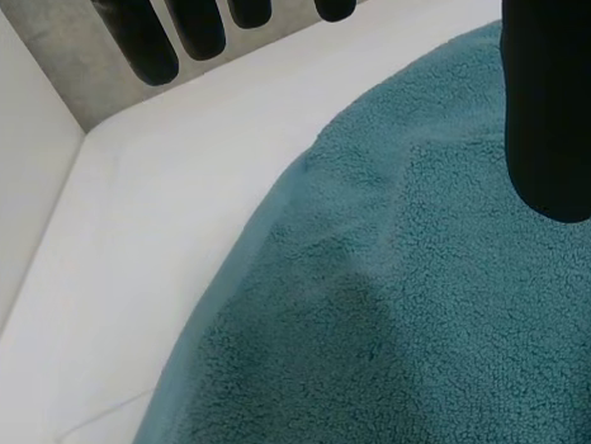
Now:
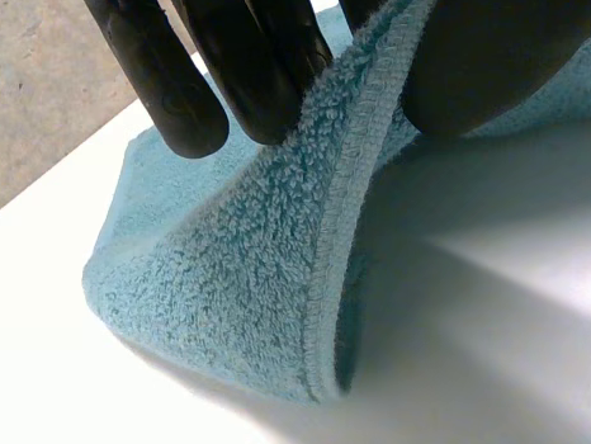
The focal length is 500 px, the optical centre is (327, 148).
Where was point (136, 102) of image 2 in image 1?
[362, 4]
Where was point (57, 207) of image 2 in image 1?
[292, 71]
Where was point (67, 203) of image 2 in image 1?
[302, 71]
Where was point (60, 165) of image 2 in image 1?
[288, 39]
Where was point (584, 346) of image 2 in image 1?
out of view
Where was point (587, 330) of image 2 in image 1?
out of view
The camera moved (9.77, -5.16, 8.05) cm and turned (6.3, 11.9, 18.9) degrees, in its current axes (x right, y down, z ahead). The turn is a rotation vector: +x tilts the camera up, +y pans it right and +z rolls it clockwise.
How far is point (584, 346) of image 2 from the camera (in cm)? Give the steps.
Same point in image 1: out of view, so can't triangulate
Depth ≈ 18.5 cm
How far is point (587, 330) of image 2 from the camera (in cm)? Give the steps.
Same point in image 1: out of view, so can't triangulate
Depth ≈ 18.8 cm
